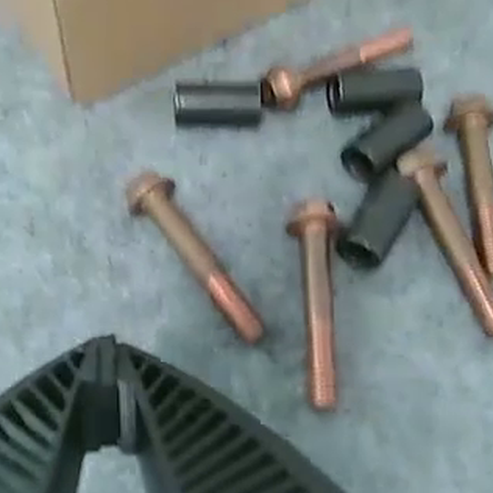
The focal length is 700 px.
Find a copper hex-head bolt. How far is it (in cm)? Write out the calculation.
Location: (311, 222)
Edges: (312, 200), (312, 406)
Size in pixels = 406 − 200 = 206 px
True size ≈ 7.2 cm
Distance = focal length × true size / size in pixels = 700 × 7.2 / 206 = 24.5 cm
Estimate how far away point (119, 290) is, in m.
0.256
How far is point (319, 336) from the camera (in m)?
0.238
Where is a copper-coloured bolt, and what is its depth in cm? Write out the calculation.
Location: (148, 191)
Edges: (135, 178), (262, 322)
Size in pixels = √((262 − 135)² + (322 − 178)²) = 192 px
True size ≈ 7.1 cm
Distance = focal length × true size / size in pixels = 700 × 7.1 / 192 = 25.9 cm
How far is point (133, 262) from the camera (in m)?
0.262
